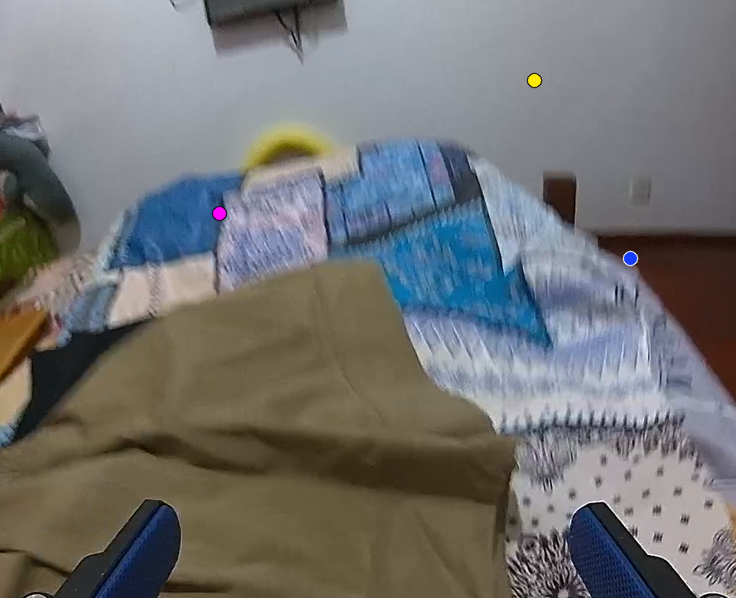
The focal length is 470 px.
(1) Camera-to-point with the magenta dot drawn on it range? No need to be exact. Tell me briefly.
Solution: Roughly 0.73 m from the viewpoint.
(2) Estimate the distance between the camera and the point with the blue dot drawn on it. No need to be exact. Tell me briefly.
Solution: That's 1.57 m.
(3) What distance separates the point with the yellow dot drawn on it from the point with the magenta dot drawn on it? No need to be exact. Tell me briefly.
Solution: Estimated: 1.14 m.
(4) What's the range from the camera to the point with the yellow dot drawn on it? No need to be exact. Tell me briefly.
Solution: That's 1.34 m.
